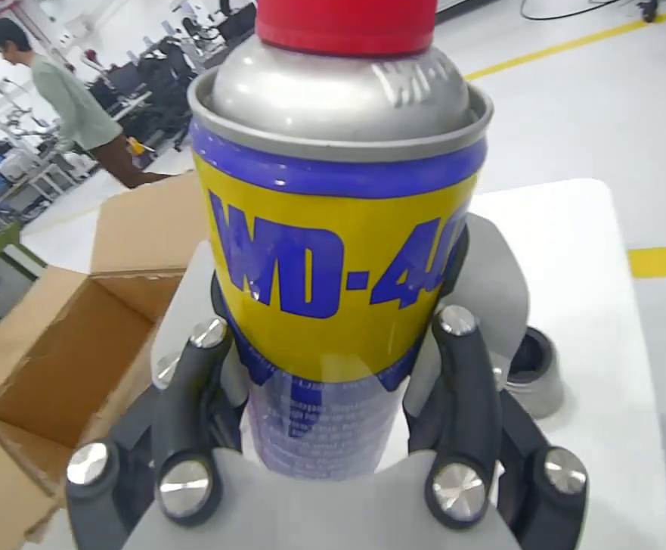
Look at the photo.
- Please report the distance between the lens and the spot at (318, 304). Use meters.
- It's about 0.076 m away.
- Please report the distance between the lens and the spot at (625, 458). Use meters.
- It's about 0.255 m away.
- Please report the distance between the lens and the spot at (603, 127). Use meters.
- It's about 1.325 m away.
- Please report the distance between the lens and the spot at (655, 235). Use meters.
- It's about 0.976 m away.
- Please report the distance between the lens and the spray can at (334, 221). Use meters.
- It's about 0.063 m away.
